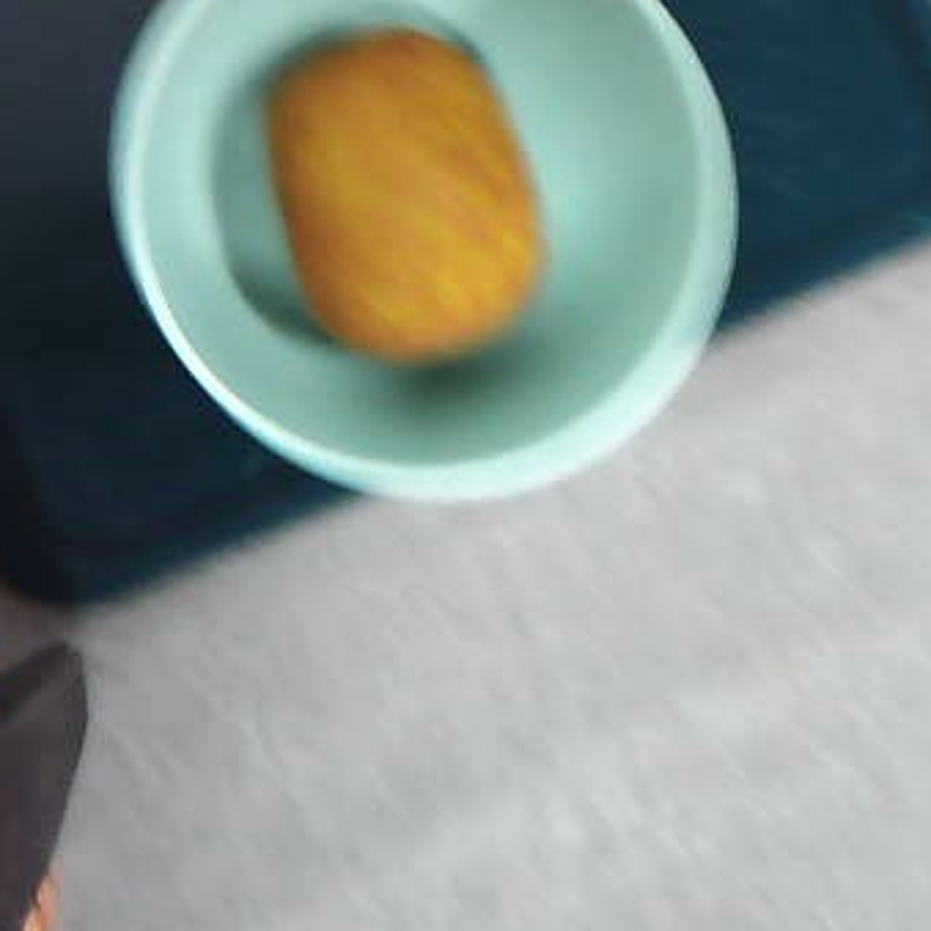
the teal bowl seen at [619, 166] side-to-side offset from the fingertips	Right: 2.1 cm
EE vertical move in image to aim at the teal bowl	Up
